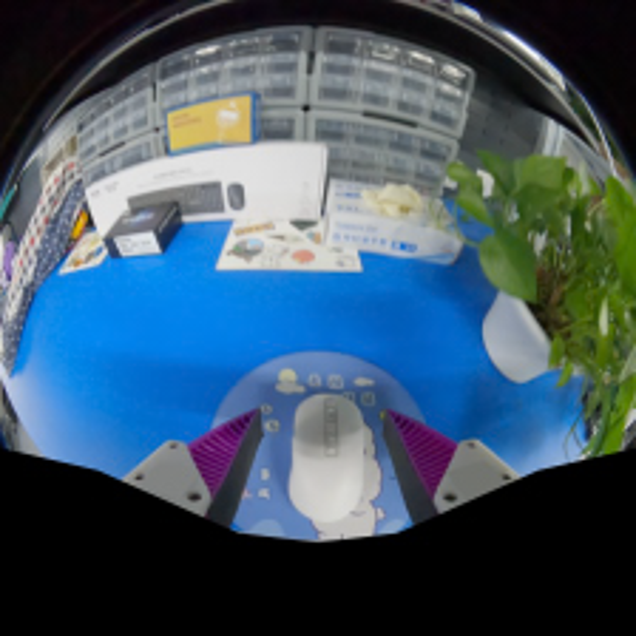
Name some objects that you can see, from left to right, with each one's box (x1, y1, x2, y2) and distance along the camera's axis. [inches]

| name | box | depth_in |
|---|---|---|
| white keyboard box | [85, 142, 327, 236] | 13.6 |
| small black box | [105, 202, 182, 258] | 12.1 |
| clear plastic drawer cabinet | [159, 108, 307, 153] | 12.4 |
| blue mouse pad | [213, 352, 423, 539] | 9.4 |
| sticker sheet | [216, 219, 363, 273] | 14.3 |
| white computer mouse | [290, 395, 363, 522] | 7.2 |
| clear plastic drawer cabinet | [307, 111, 457, 196] | 14.1 |

